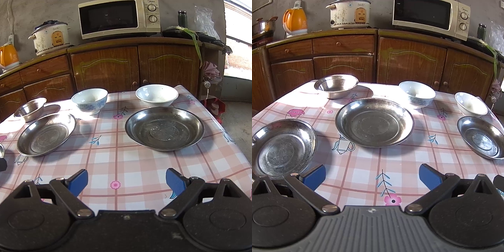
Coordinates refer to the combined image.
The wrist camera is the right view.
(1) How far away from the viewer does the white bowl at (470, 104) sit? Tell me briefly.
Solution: Close to 528 millimeters.
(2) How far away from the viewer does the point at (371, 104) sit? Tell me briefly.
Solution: Close to 471 millimeters.
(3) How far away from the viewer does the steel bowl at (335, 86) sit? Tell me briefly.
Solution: Close to 558 millimeters.
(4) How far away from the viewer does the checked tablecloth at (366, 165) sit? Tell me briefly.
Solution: Close to 306 millimeters.
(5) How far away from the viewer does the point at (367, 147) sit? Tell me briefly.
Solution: Close to 345 millimeters.
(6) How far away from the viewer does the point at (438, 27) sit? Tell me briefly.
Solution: Close to 637 millimeters.
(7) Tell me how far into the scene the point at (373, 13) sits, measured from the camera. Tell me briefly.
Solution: Close to 931 millimeters.
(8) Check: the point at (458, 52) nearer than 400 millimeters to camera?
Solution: No
